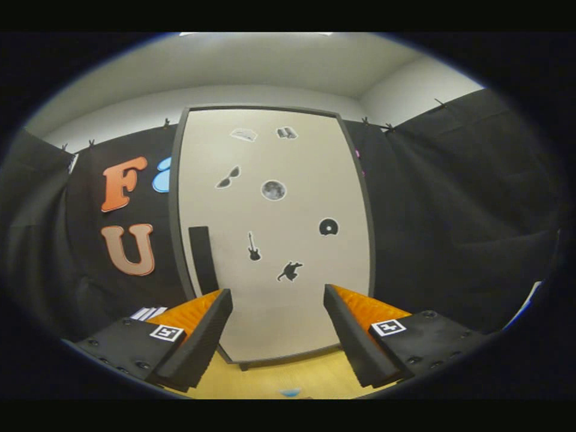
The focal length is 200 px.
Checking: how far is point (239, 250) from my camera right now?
11.8 inches
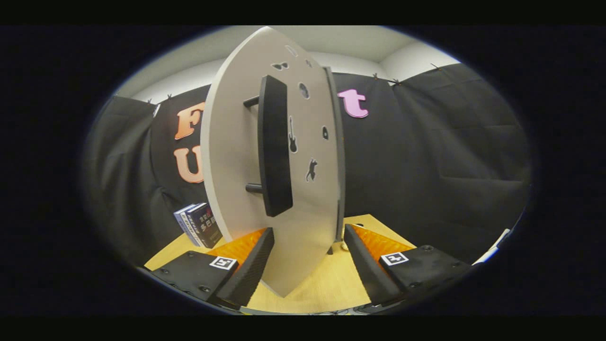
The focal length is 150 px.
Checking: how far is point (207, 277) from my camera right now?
2.0 inches
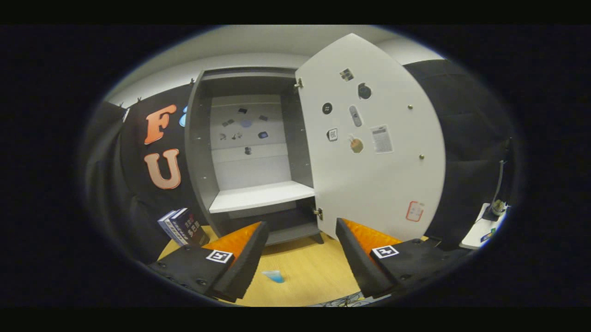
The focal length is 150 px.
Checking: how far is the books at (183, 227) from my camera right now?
16.3 inches
